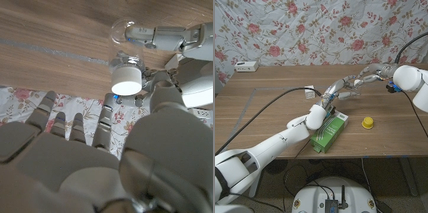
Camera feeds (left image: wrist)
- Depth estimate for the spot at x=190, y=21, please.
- 30.1 centimeters
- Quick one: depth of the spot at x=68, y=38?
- 31.3 centimeters
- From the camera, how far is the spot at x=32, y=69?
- 40.8 centimeters
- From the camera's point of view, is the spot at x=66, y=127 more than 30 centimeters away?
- yes
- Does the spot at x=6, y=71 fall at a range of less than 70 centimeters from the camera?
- yes
